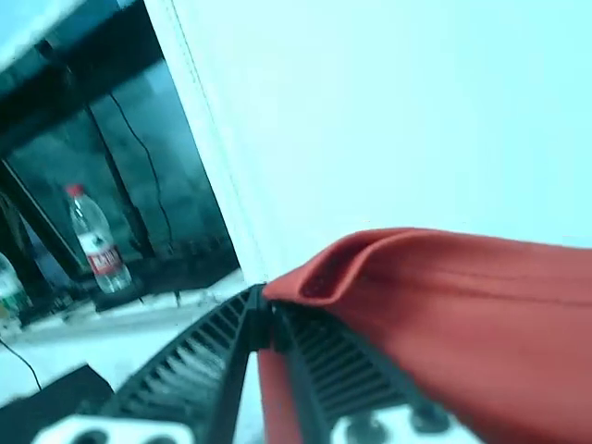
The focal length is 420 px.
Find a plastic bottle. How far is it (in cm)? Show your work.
Pixel: (89, 221)
Endpoints: (73, 185), (118, 289)
Size in pixels = √((118 - 73)² + (289 - 185)²) = 113 px
Actual size ≈ 24.3 cm
Distance = focal length × actual size / size in pixels = 420 × 24.3 / 113 = 90.3 cm
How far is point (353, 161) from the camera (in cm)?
51.8
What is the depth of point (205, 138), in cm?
58.4
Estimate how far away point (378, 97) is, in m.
0.487
